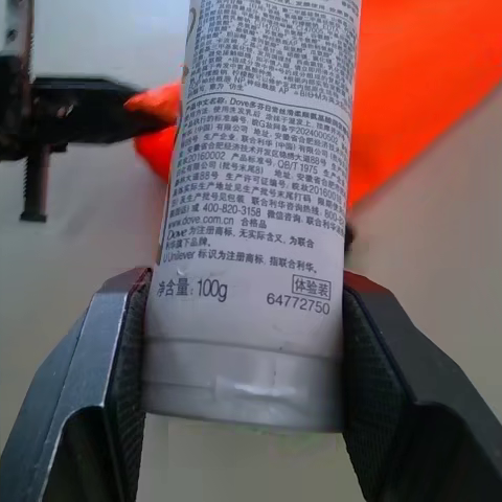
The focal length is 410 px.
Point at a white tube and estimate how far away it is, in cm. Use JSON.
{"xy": [245, 307], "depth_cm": 7.1}
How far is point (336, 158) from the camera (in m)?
0.088
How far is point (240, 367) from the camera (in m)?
0.068
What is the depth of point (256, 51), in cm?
8.6
